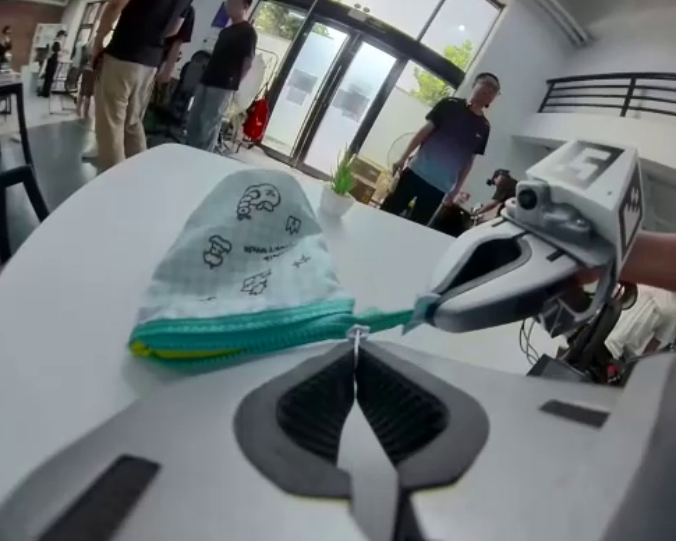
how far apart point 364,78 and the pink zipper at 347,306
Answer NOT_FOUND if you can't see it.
NOT_FOUND
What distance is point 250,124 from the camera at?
8.1 feet
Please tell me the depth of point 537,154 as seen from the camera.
7.8 feet
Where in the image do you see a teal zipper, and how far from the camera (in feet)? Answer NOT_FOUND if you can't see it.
254,333, 0.5 feet
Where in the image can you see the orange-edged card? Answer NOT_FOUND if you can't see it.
NOT_FOUND
